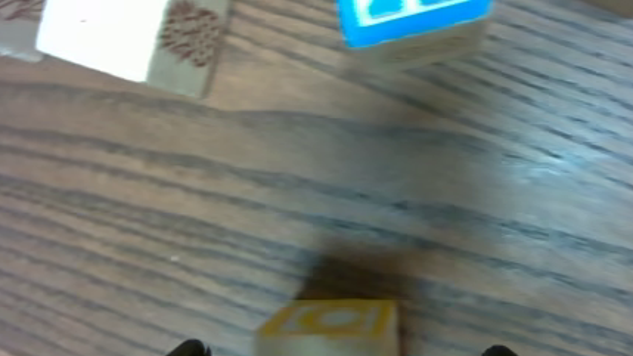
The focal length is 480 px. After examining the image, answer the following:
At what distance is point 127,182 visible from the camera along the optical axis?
150 millimetres

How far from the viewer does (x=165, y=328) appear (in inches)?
5.80

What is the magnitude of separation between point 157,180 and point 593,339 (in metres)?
0.129

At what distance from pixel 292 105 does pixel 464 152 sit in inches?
1.92

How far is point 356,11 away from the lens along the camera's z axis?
0.325ft

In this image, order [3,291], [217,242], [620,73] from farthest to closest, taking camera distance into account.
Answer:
[3,291] → [217,242] → [620,73]

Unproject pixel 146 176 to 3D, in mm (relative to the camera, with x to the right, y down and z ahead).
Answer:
(-50, 0, 148)

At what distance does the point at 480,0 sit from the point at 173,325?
12.2 cm

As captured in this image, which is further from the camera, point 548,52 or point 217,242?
point 217,242

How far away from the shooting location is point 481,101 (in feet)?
0.400

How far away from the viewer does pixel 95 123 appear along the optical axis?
0.153m

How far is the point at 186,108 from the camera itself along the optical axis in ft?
0.474

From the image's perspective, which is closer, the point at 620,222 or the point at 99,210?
the point at 620,222

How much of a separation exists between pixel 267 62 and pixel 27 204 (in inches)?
3.61

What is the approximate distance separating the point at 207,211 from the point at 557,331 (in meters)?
0.102

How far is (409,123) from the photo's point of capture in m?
0.127

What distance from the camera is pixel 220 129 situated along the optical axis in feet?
0.464

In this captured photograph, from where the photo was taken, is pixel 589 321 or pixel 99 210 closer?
pixel 589 321

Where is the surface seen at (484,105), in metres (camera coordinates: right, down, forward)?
(0.044, -0.019, 0.122)

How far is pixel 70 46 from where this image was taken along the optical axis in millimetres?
118

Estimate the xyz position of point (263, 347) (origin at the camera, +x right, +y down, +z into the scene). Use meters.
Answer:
(-0.012, 0.038, 0.107)

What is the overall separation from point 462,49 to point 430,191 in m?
0.037

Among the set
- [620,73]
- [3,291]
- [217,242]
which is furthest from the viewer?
[3,291]
